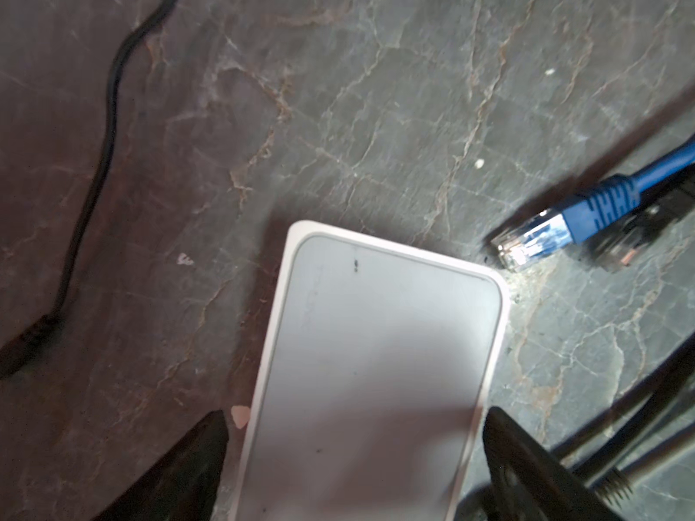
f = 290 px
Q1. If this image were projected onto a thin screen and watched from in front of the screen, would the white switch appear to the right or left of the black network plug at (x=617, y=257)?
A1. Left.

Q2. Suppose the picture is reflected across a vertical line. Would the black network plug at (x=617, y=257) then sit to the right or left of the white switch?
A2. Left.

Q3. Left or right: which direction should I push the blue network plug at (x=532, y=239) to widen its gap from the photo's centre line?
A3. Right.

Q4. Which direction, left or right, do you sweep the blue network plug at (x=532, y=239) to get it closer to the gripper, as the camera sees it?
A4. Left.

